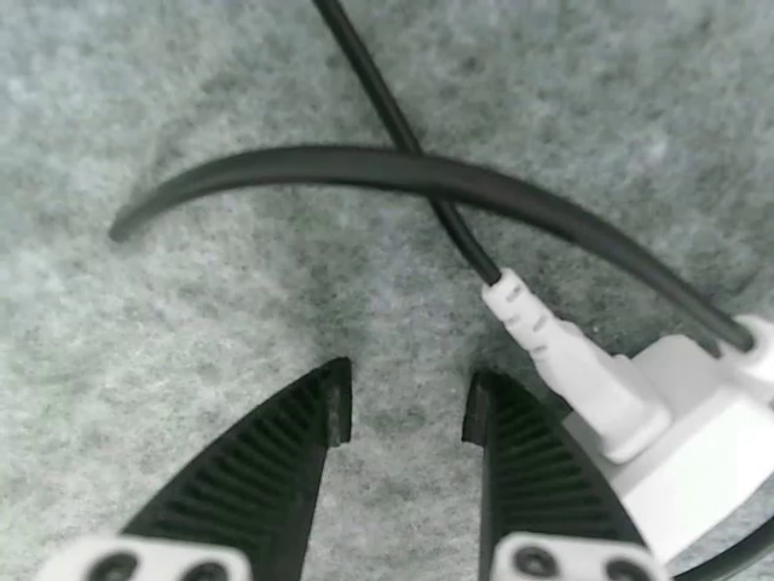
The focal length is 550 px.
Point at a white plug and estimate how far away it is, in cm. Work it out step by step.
Position in the image: (546, 349)
Edges: (491, 286), (649, 444)
Span in the image = sqrt((649 - 491)^2 + (444 - 286)^2) = 223 px
True span ≈ 4.0 cm
Distance = focal length * true span / span in the image = 550 * 4.0 / 223 = 9.9 cm
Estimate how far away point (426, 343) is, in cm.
12.1
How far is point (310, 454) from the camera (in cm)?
9.7
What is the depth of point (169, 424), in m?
0.137
